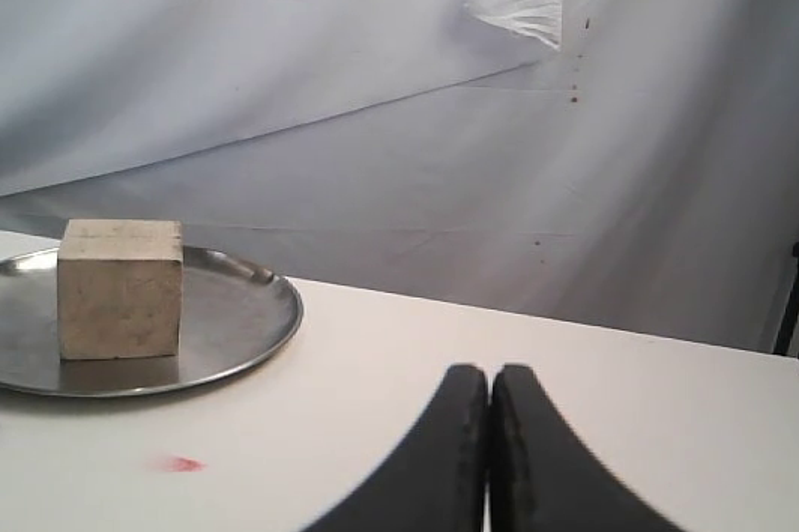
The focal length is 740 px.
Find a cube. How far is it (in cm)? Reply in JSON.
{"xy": [117, 265], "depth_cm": 52.0}
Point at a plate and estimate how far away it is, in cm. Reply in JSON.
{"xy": [242, 316], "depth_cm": 63.5}
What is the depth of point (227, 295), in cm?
66.8
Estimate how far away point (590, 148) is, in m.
1.236
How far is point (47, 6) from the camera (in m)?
1.119
